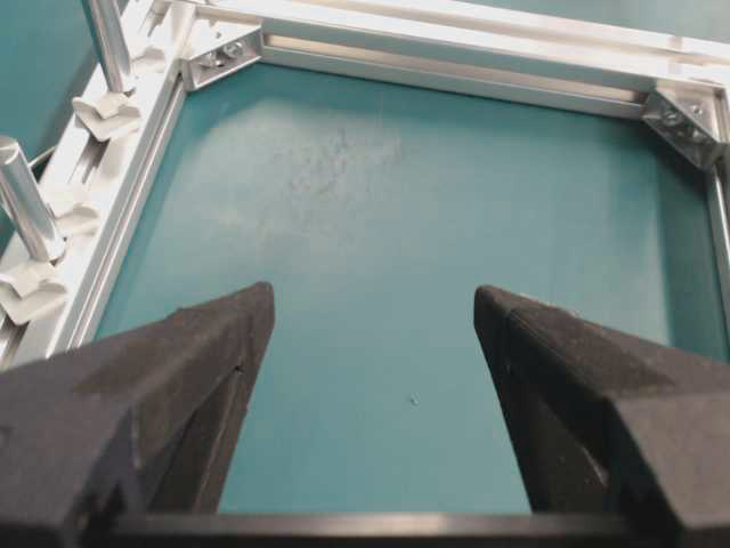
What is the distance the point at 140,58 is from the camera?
0.972 feet

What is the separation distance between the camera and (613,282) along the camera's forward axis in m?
0.296

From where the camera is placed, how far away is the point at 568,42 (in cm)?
33.1

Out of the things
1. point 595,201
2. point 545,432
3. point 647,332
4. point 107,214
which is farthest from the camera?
point 595,201

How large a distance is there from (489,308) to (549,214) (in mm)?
177

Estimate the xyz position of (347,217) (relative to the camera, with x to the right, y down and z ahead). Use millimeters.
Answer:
(-2, -22, 304)

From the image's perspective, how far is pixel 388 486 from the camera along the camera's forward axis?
0.244m

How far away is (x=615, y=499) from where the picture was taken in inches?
3.49

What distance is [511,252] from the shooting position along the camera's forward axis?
0.301 metres

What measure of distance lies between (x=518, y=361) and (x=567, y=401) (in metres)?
0.026

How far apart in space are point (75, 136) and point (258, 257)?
0.083 meters

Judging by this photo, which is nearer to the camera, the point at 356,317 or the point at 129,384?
the point at 129,384

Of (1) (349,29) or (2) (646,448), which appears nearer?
(2) (646,448)

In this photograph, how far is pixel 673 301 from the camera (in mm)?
294

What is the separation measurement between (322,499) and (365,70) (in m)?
0.199

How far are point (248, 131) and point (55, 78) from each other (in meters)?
0.094

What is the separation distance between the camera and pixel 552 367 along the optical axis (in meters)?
0.110

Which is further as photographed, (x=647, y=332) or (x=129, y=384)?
(x=647, y=332)

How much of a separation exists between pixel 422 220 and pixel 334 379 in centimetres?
8.2

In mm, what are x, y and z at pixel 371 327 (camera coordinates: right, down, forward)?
(7, 22, 277)

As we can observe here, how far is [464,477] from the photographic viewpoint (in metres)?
0.248

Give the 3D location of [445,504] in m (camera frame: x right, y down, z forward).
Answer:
(0.031, 0.078, 0.243)

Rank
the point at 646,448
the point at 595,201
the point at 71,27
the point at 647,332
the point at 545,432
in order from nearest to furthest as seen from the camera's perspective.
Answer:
the point at 646,448, the point at 545,432, the point at 647,332, the point at 595,201, the point at 71,27
